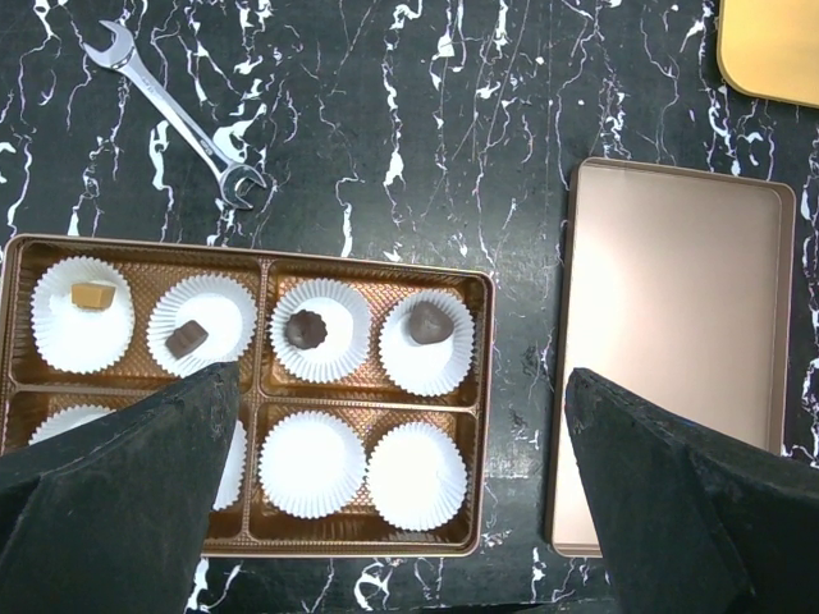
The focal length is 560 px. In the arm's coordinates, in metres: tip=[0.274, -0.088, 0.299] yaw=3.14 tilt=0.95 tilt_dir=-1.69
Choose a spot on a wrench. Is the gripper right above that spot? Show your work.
Wrench: at (118, 58)
Going straight down, the gripper lands at: (348, 357)
Gap right in the picture ≈ -0.170 m
Gap up in the picture ≈ 0.221 m
Picture right, in the arm's axes = (cos(yaw), sin(yaw)) = (cos(3.14), sin(3.14)) = (-1.000, 0.002)
Picture up, in the arm's axes = (-sin(yaw), cos(yaw)) = (-0.002, -1.000)
Move = gap right · picture right + gap up · picture up = -0.170 · (-1.000, 0.002) + 0.221 · (-0.002, -1.000) = (0.170, -0.221) m
Target = tip + move = (0.274, -0.088) + (0.170, -0.221) = (0.444, -0.309) m
Distance to move = √(0.170² + (-0.221)²) = 0.279 m
Lined up (within 0.02 m)? 0.279 ≥ 0.02, so no
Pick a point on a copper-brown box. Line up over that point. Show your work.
Copper-brown box: at (32, 390)
Going straight down, the gripper lands at: (348, 357)
Gap right in the picture ≈ -0.203 m
Gap up in the picture ≈ -0.020 m
Picture right, in the arm's axes = (cos(yaw), sin(yaw)) = (cos(3.14), sin(3.14)) = (-1.000, 0.002)
Picture up, in the arm's axes = (-sin(yaw), cos(yaw)) = (-0.002, -1.000)
Move = gap right · picture right + gap up · picture up = -0.203 · (-1.000, 0.002) + (-0.020) · (-0.002, -1.000) = (0.203, 0.020) m
Target = tip + move = (0.274, -0.088) + (0.203, 0.020) = (0.477, -0.068) m
Distance to move = √(0.203² + 0.020²) = 0.204 m
Lined up before moving (within 0.02 m)? 0.204 ≥ 0.02, so no
